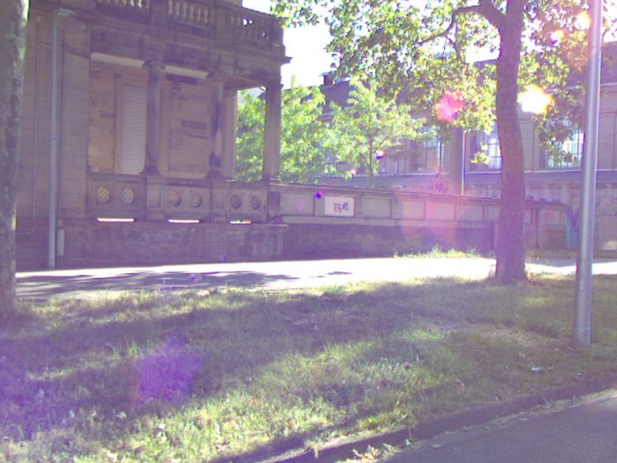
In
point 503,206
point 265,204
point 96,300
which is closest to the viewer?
point 96,300

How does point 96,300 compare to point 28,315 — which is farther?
point 96,300

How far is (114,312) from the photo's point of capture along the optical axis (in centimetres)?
886

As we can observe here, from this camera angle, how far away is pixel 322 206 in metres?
19.5

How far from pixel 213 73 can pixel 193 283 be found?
6.33 m

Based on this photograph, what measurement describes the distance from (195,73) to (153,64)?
2.93 meters

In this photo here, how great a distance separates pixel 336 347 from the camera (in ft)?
24.5

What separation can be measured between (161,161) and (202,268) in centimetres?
431

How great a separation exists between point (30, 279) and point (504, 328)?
6879mm

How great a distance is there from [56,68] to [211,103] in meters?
3.82

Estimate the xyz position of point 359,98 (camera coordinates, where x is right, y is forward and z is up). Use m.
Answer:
(2.06, 33.00, 5.39)

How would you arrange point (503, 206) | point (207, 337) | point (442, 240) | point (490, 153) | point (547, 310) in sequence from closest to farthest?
1. point (207, 337)
2. point (547, 310)
3. point (503, 206)
4. point (490, 153)
5. point (442, 240)

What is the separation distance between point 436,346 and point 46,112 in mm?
9153

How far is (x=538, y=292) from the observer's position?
13.1m

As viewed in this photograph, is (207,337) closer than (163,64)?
Yes

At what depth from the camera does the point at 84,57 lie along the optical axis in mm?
14420

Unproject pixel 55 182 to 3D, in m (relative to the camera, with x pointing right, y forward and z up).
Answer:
(-4.66, 13.99, 0.86)

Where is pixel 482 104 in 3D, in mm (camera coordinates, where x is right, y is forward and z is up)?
(4064, 18681, 2866)

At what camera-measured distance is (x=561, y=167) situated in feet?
141

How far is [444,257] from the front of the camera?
20.3 m

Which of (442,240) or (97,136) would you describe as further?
(442,240)

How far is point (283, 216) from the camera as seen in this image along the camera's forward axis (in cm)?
1817

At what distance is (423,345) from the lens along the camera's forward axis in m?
7.78
